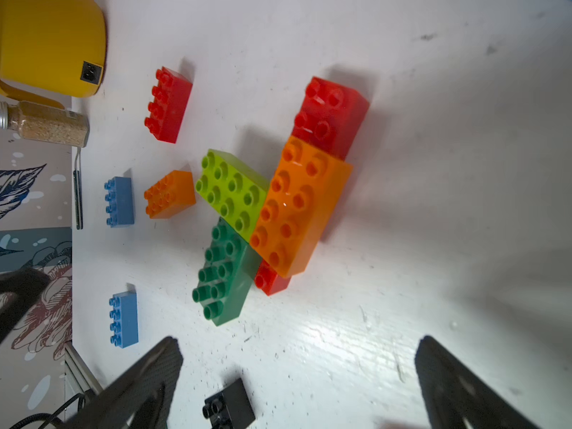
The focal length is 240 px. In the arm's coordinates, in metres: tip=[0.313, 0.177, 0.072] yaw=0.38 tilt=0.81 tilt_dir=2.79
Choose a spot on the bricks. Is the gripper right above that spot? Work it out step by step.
Bricks: at (302, 201)
Spot straight below the gripper: (361, 308)
Gap right in the image ~ -0.013 m
Gap up in the image ~ 0.057 m
Image right, in the arm's axes = (cos(yaw), sin(yaw)) = (cos(0.38), sin(0.38)) = (0.929, 0.371)
Image up, in the arm's axes = (-sin(yaw), cos(yaw)) = (-0.371, 0.929)
Move = gap right * image right + gap up * image up = -0.013 * (0.929, 0.371) + 0.057 * (-0.371, 0.929) = (-0.033, 0.048) m
Target = tip + move = (0.313, 0.177) + (-0.033, 0.048) = (0.280, 0.225) m
Length of the move = sqrt((-0.033)**2 + 0.048**2) = 0.058 m
Lined up (within 0.02 m)? 0.058 >= 0.02, so no
